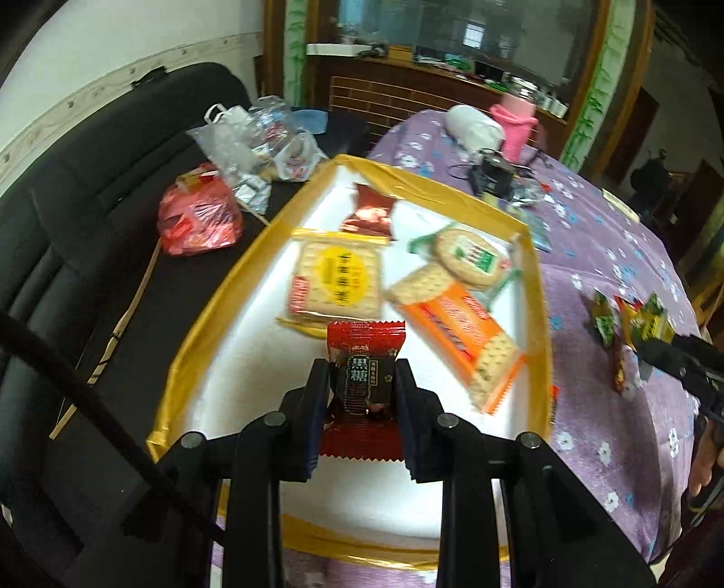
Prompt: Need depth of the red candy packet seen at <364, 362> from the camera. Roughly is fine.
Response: About 12 centimeters.

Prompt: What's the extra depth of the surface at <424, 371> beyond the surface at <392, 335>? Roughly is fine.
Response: 7 centimeters more distance.

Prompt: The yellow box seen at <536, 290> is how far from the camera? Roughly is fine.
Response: I'd estimate 22 centimeters.

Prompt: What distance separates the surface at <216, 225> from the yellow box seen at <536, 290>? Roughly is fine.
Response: It comes to 69 centimeters.

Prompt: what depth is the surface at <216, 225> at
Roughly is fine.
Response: Approximately 62 centimeters.

